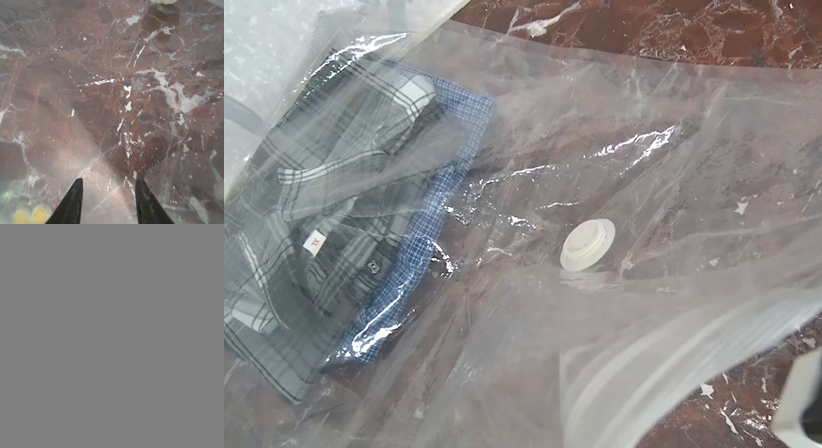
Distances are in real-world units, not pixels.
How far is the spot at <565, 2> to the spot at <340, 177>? 29.8 centimetres.
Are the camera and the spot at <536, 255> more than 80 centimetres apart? No.
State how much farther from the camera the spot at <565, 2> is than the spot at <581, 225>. 9.5 centimetres.
